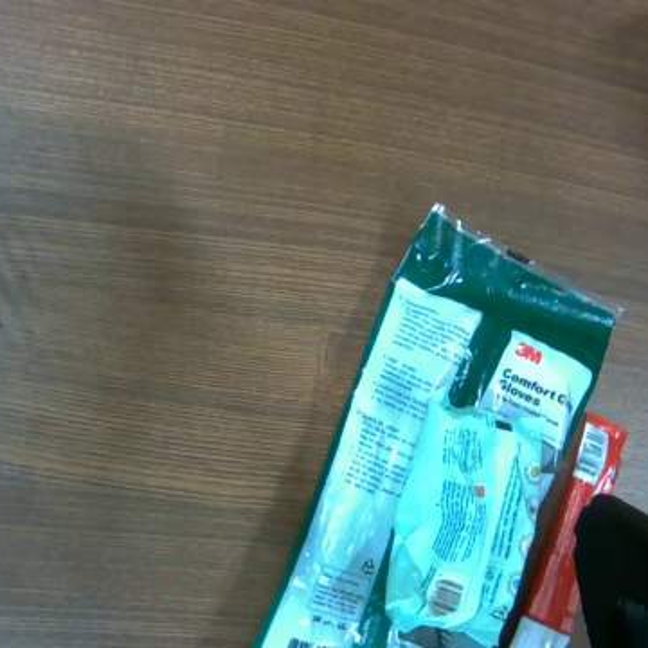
A stop to keep the green package at (492, 335) from being dragged toward the gripper should go on which side of the green package at (492, 335), right or left, in the camera's view?
Left.
Reading the photo as a north-up map, which of the white-and-red packet at (555, 593) or the green package at (492, 335) would you reach first when walking in from its southern edge?
The white-and-red packet.
